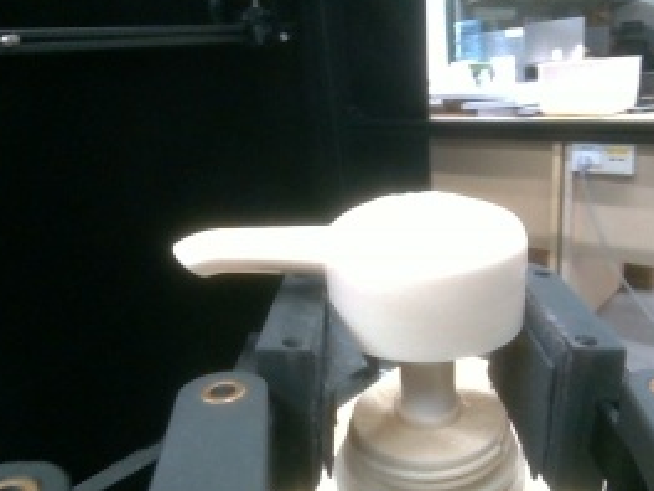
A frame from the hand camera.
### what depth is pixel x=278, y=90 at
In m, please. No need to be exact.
1.4 m.

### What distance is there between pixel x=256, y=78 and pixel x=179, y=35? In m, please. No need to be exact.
0.2 m.

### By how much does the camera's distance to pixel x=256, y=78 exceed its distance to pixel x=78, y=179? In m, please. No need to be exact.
0.2 m.

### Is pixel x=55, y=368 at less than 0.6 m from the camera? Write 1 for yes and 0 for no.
0

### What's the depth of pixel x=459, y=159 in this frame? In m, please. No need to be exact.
1.8 m.

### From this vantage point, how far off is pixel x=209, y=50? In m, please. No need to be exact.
1.2 m.

